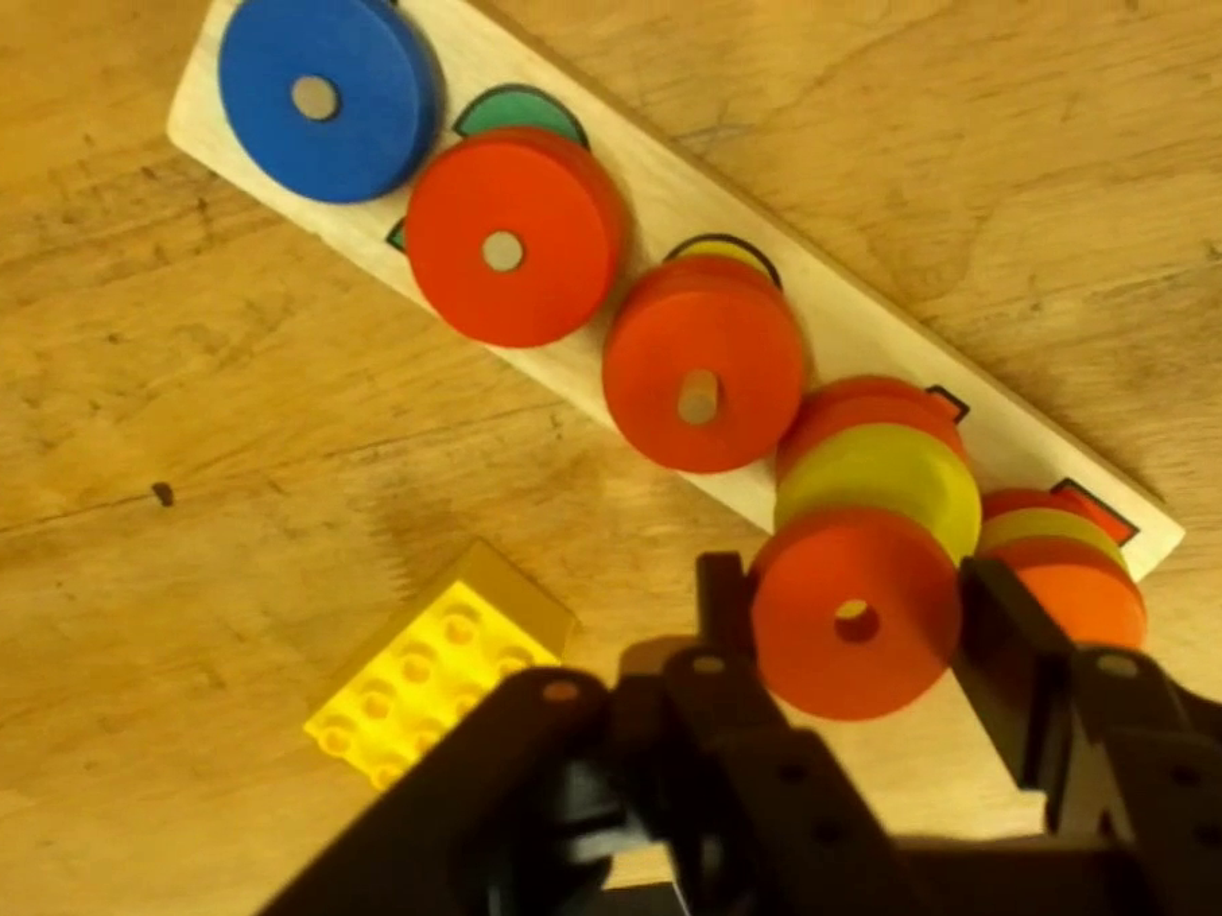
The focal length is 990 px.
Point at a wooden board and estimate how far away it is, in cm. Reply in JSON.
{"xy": [856, 334], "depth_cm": 19.5}
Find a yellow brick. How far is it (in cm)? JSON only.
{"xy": [437, 686], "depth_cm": 22.9}
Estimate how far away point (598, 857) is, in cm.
11.9
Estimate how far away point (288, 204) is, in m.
0.192
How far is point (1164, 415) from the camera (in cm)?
20.7
